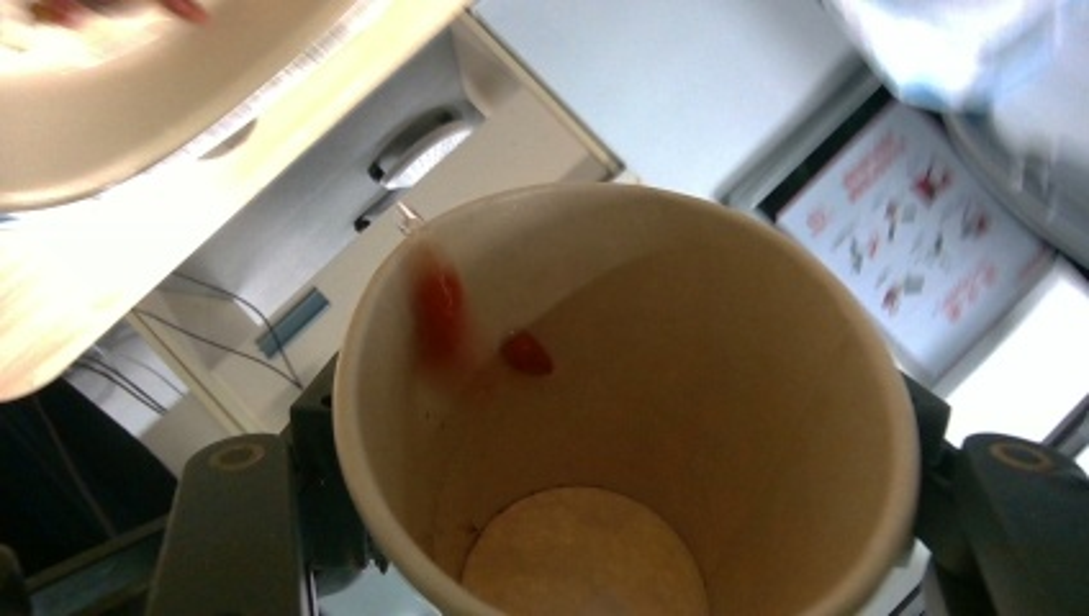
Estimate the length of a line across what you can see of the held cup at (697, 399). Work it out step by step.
Actual size ≈ 7.1 cm
Endpoints: (335, 399), (907, 399)
Apparent size = 907 - 335 = 572 px
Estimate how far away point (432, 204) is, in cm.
146.4
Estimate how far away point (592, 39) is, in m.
1.482
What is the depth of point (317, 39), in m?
0.143
